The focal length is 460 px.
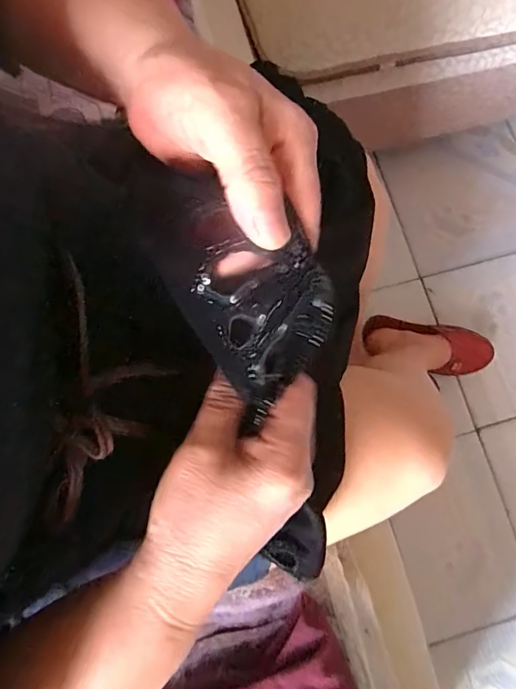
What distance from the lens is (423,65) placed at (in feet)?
2.081

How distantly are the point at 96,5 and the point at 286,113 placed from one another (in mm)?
94

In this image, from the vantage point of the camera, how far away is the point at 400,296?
852 mm

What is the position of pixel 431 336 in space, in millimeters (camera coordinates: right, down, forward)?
(292, -18, 752)

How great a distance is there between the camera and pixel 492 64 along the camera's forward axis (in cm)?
65.3

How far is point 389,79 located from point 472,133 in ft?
1.170

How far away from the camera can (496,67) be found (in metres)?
0.662

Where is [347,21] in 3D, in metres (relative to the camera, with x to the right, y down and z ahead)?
(0.122, -0.436, 0.582)

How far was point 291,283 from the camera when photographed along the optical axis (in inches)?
7.31

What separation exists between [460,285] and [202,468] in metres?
0.781

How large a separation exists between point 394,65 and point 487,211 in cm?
39.3

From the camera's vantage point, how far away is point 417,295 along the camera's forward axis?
0.852 m

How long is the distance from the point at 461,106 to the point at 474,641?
89.3 centimetres

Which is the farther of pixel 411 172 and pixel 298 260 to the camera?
pixel 411 172

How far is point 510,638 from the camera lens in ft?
2.462

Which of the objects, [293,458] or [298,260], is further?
[293,458]

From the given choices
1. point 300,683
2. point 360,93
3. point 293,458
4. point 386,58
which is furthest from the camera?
point 360,93

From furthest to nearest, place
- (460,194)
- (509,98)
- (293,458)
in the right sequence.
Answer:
1. (460,194)
2. (509,98)
3. (293,458)

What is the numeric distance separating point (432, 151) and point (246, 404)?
0.885 meters

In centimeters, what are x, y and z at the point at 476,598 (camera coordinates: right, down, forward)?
(34.8, 39.6, 74.0)

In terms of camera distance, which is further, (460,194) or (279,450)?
(460,194)

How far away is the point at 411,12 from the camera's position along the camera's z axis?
569 millimetres

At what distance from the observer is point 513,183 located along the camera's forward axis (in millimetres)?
897
